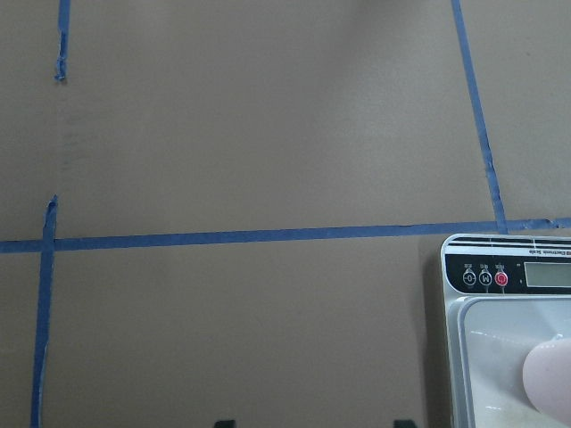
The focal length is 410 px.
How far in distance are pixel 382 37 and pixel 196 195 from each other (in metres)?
0.251

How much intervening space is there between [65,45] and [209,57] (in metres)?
0.131

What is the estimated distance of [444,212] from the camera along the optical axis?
388 mm

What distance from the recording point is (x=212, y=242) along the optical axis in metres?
0.355

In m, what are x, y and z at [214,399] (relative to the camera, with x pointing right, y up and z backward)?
(-0.056, -0.144, -0.325)

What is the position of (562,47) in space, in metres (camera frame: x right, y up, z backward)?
(0.304, 0.185, -0.452)

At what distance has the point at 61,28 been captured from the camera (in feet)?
1.261

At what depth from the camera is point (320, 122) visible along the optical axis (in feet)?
1.293

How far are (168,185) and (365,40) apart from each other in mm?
246

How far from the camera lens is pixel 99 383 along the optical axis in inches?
12.51

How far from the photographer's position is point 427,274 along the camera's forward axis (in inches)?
14.61

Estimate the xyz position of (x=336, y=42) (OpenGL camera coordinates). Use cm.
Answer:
(5.1, 17.5, -41.8)

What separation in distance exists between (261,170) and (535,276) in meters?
0.258

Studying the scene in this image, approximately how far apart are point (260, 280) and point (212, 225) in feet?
0.207

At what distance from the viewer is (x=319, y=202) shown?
0.375 m

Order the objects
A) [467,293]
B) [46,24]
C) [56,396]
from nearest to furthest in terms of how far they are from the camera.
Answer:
[56,396], [467,293], [46,24]

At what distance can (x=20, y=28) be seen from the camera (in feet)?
1.244

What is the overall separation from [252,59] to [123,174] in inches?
6.43

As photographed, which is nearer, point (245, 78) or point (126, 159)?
point (126, 159)

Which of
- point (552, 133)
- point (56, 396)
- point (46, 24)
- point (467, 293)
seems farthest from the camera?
point (552, 133)

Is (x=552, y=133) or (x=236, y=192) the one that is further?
(x=552, y=133)

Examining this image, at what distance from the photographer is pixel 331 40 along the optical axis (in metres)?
0.417
